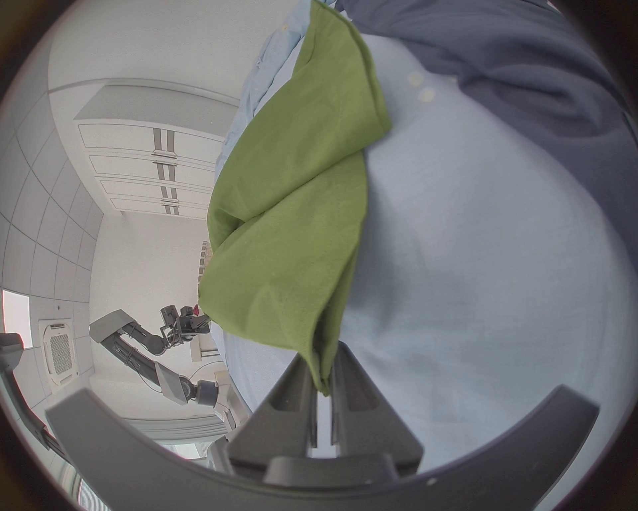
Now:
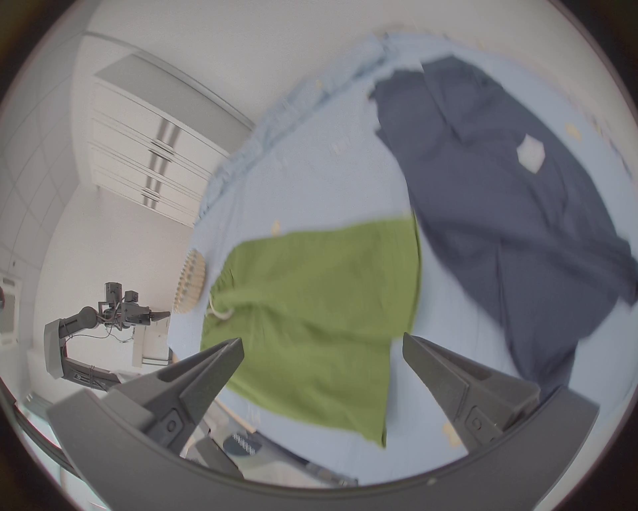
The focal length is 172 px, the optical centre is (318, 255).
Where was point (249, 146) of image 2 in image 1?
[235, 120]
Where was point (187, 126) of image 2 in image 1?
[179, 127]
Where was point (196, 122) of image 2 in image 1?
[186, 120]
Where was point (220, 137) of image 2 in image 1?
[215, 126]
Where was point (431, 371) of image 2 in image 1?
on the gripper
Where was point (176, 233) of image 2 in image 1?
[205, 231]
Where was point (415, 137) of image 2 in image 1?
[396, 5]
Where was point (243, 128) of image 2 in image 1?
[237, 110]
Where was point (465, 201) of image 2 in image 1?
out of view
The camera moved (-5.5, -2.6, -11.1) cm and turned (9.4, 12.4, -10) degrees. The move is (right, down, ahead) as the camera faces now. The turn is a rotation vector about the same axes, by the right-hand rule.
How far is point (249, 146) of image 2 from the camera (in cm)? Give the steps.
Match in image 1: (235, 120)
Lens distortion: too large to triangulate
Depth by eye ≈ 70.1 cm
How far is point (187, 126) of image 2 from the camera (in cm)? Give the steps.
Match in image 1: (179, 127)
Lens distortion: too large to triangulate
Depth by eye ≈ 91.1 cm
